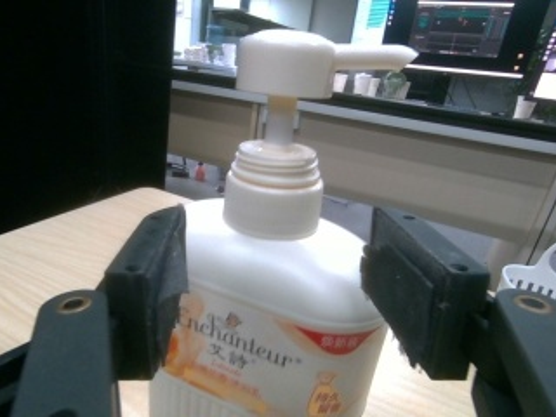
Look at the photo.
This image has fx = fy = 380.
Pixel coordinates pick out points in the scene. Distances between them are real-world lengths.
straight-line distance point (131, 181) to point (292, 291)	1528 mm
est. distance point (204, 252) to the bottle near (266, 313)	30 mm
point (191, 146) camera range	1945 mm
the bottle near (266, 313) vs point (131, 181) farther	point (131, 181)
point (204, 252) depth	132 mm
